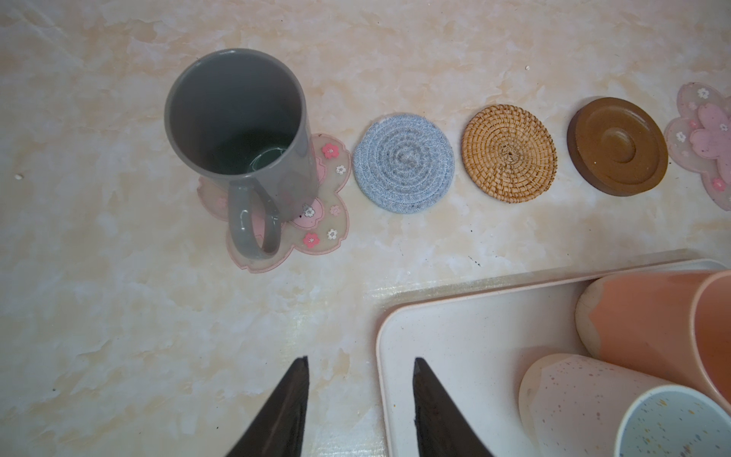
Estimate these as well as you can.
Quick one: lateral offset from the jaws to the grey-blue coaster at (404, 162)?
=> 4.5 cm right.
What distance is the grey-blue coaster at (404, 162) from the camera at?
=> 27.1 cm.
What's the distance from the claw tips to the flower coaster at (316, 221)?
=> 17.6 cm.
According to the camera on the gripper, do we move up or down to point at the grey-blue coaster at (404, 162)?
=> Up.
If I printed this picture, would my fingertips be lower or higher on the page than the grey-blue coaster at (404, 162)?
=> Lower.
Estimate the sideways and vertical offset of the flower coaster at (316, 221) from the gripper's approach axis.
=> 4.5 cm left, 2.5 cm down.
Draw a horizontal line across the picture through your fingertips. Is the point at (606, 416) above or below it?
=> Below.
